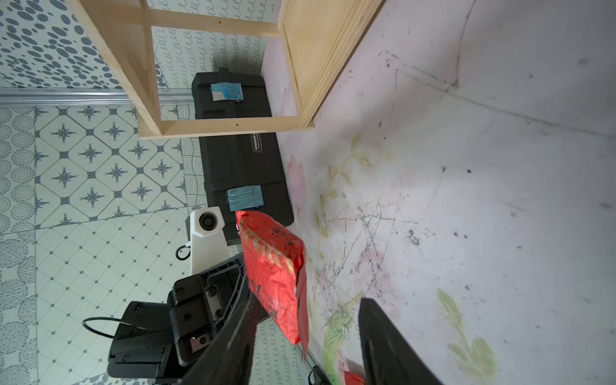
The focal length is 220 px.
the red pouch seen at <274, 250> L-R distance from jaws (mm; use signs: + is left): 18
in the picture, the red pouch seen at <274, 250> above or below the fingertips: above
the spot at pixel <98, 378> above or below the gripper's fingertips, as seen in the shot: below
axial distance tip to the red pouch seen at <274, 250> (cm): 3.3
